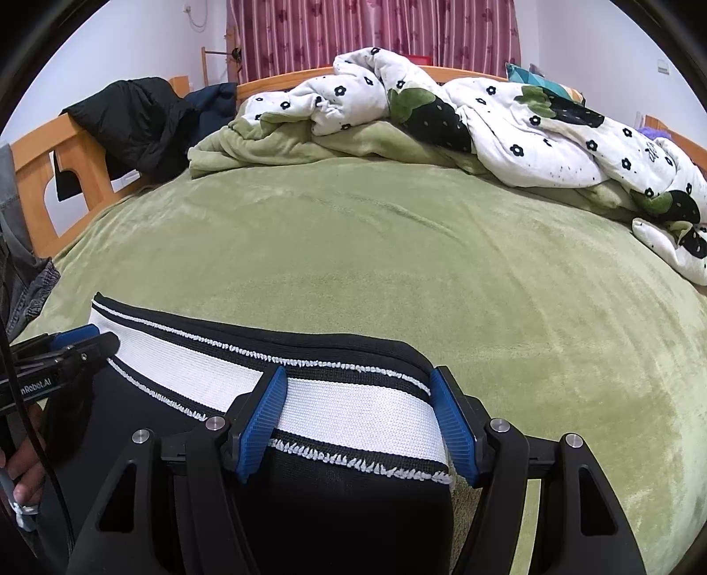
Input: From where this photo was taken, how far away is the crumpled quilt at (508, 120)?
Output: 395 millimetres
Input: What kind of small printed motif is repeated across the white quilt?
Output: Small black flowers
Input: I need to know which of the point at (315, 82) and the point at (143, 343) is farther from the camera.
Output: The point at (315, 82)
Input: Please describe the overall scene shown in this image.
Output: The image shows a bed with a wooden frame, covered by a green blanket, with a patterned quilt bunched up towards the far end. Dark garments hang over the frame on the left, and a pinkish curtain is visible in the background. In the foreground, black grippers with blue pads are positioned around a black fabric item with a white band.
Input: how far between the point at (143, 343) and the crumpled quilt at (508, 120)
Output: 646 millimetres
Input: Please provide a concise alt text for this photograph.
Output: A gripper holds black fabric with a white band over a bed in a bedroom.
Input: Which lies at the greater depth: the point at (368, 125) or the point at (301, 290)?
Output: The point at (368, 125)
